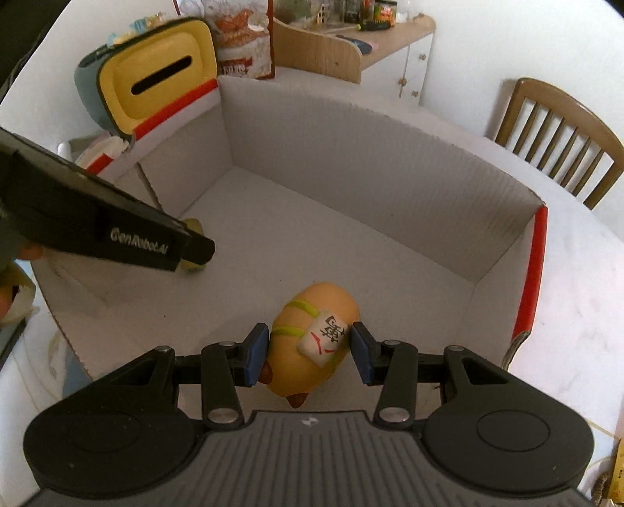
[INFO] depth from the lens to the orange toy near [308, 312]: 13 centimetres
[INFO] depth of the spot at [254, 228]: 25 centimetres
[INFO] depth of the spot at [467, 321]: 20 centimetres
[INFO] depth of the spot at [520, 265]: 14 centimetres
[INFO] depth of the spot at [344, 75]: 43 centimetres
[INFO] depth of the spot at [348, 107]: 18 centimetres
